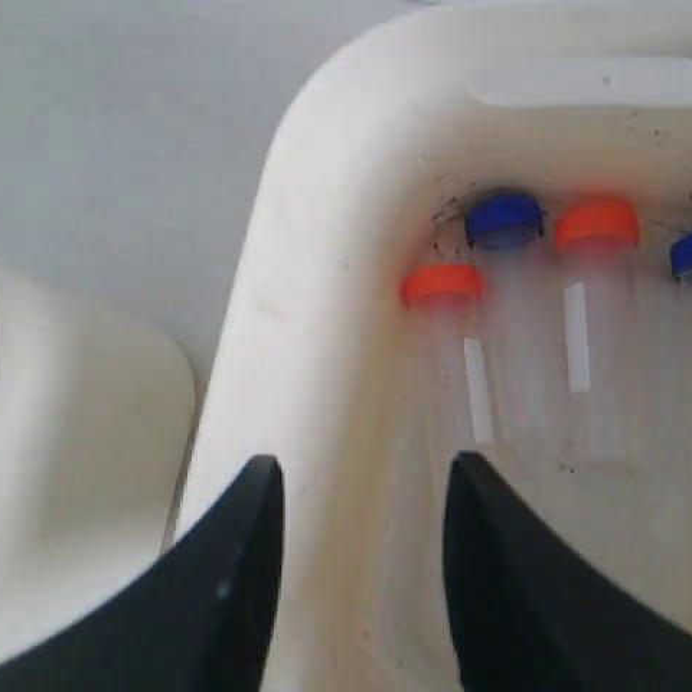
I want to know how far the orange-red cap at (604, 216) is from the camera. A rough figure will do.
12 inches.

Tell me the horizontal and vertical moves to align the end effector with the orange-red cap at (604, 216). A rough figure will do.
4 inches to the right / 0 inches up.

